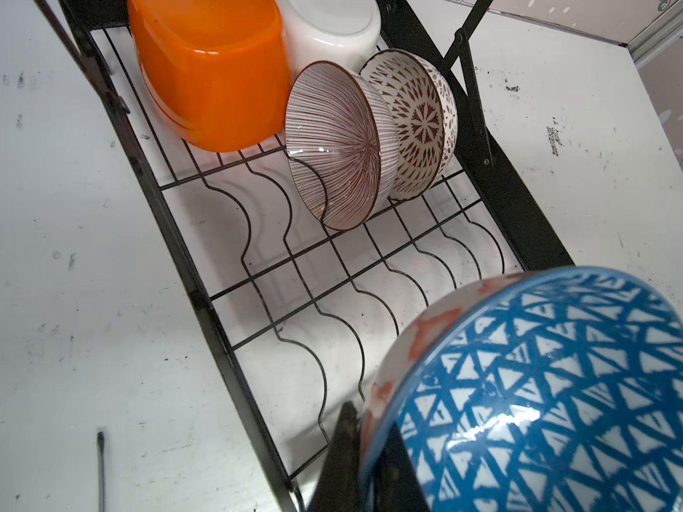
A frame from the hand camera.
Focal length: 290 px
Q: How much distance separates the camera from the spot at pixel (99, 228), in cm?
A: 23.8 cm.
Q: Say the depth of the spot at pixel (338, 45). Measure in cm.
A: 24.4 cm.
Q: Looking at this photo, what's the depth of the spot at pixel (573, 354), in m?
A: 0.113 m.
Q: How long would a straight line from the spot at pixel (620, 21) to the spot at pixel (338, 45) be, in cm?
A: 64.9 cm.
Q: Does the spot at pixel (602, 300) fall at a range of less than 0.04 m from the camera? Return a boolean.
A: False
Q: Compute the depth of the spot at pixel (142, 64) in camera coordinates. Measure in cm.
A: 22.1 cm.
